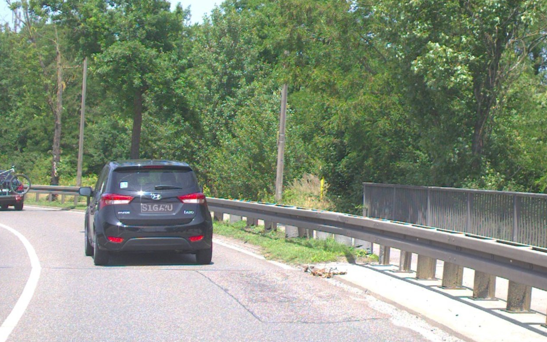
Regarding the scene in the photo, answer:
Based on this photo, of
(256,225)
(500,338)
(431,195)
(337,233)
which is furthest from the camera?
(256,225)

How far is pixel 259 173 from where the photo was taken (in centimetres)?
5499

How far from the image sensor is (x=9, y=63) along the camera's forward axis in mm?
72077

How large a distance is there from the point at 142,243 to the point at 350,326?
26.1 ft

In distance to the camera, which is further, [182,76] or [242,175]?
[242,175]

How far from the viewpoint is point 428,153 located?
33445 millimetres

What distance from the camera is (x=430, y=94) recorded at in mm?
28877

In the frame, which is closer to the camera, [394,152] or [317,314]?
[317,314]

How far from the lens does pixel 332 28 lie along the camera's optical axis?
109 ft

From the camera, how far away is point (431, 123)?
29.3 metres

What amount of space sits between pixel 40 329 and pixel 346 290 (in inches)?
195

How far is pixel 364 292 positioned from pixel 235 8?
151ft

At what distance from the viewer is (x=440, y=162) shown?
107 feet

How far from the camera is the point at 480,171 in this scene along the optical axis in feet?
93.3

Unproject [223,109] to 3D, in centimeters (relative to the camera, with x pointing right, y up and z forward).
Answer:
(-196, 239, 5872)

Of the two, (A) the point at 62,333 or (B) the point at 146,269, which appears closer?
(A) the point at 62,333

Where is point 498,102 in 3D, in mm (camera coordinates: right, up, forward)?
(4300, 1298, 28533)

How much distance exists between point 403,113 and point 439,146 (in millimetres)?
4588

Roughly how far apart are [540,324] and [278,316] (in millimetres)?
2720

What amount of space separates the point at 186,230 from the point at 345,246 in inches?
108

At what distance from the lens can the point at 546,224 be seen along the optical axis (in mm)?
22239

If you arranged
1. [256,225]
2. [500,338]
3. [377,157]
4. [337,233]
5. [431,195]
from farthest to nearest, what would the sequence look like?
[377,157]
[256,225]
[431,195]
[337,233]
[500,338]

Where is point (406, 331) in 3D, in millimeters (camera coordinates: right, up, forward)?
(1168, -1400, 13096)
